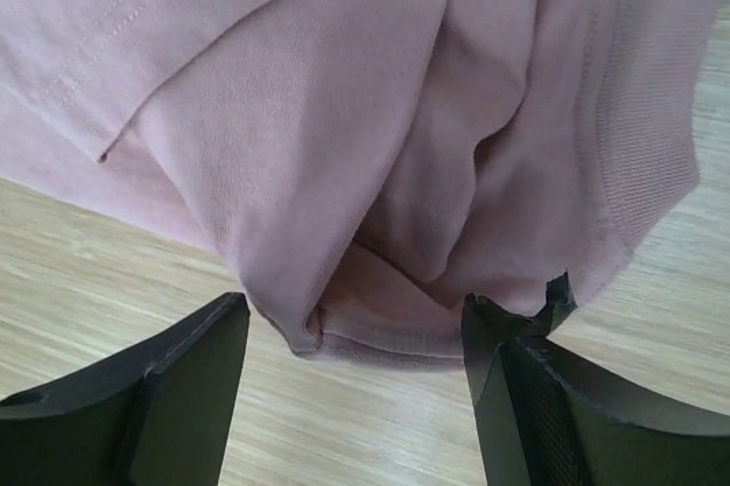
how much to nudge the hand left or right for the pink cloth at (407, 113)
[inches]
right 0.6in
What's the along-axis gap between the gripper tips and the pink cloth at (407, 113)?
[1] 1.4in
[2] 1.0in
[3] 2.9in
[4] 2.0in
[1] 1.4in
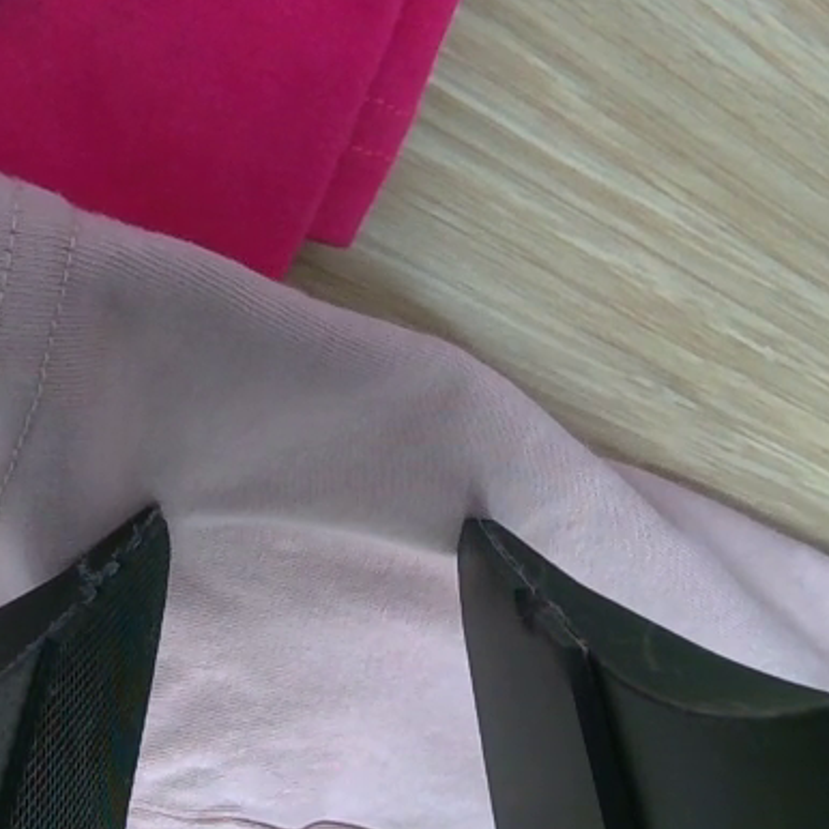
how much to nudge the hand left or right for the pink cloth at (202, 74)
[inches]
left 0.5in
What's the along-axis gap between the gripper tips and the pink cloth at (202, 74)?
[1] 0.9in
[2] 1.7in
[1] 0.9in
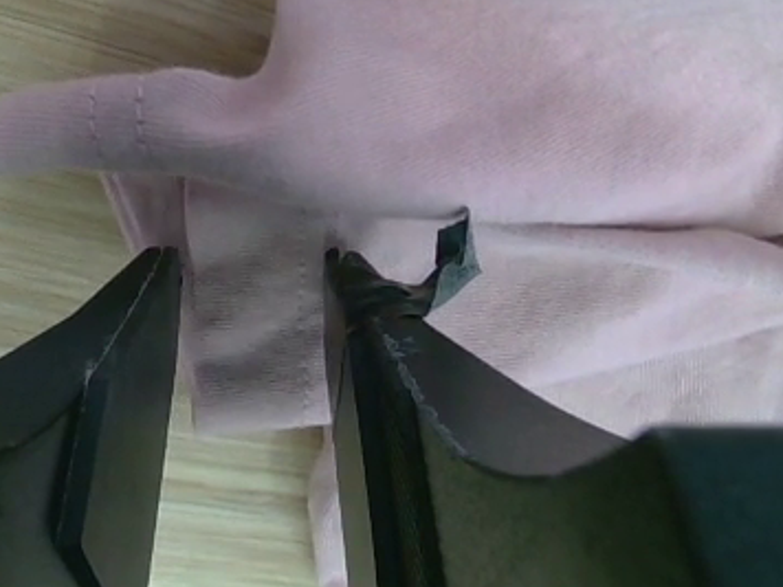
how much to nudge the hand left or right for the pink cloth at (645, 23)
[1] left 2.1in
[2] right 2.1in
[2] right 2.1in
